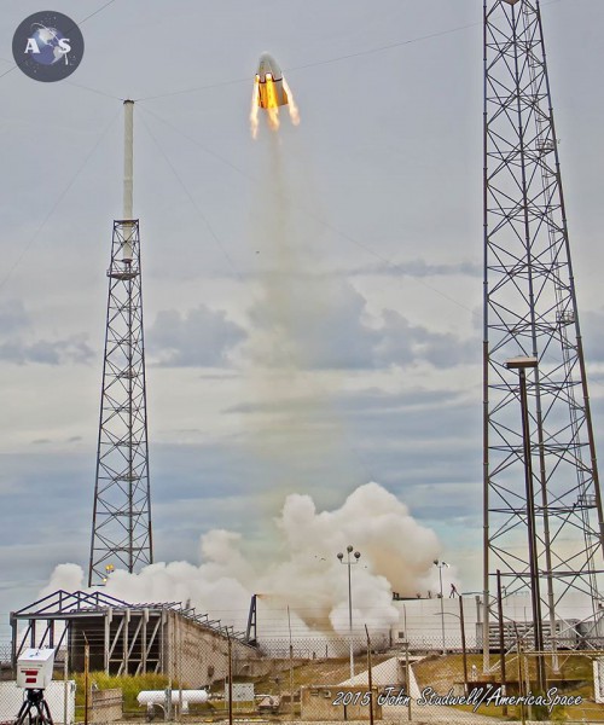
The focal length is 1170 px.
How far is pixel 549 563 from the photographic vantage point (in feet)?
194

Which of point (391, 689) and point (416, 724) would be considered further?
point (391, 689)

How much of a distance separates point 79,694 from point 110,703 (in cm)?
508

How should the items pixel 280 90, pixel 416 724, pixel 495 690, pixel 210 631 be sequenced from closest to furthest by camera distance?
pixel 416 724 < pixel 495 690 < pixel 280 90 < pixel 210 631

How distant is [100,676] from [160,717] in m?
11.3

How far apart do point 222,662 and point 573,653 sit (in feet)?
154

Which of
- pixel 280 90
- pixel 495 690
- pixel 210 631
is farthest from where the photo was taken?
pixel 210 631

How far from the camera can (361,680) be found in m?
57.7

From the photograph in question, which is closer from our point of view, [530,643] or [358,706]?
[358,706]

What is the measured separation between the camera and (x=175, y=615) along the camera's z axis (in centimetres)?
6962

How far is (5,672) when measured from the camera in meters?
61.1

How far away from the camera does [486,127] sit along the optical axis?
62938 mm

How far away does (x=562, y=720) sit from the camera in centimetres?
3778

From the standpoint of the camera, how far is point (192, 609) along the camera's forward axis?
76.5 meters

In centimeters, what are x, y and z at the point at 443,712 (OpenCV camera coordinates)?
(569, 1401, 4697)

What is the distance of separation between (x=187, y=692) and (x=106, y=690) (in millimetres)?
6970

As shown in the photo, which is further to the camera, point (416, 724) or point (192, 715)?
point (192, 715)

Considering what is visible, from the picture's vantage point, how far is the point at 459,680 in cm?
6319

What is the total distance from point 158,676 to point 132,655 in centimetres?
1268

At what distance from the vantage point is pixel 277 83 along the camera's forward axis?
6500cm

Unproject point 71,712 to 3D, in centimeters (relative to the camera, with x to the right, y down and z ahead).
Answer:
(-763, 1160, 3888)

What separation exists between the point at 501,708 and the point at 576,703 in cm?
449

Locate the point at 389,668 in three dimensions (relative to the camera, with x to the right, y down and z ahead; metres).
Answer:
(5.10, 17.83, 68.25)
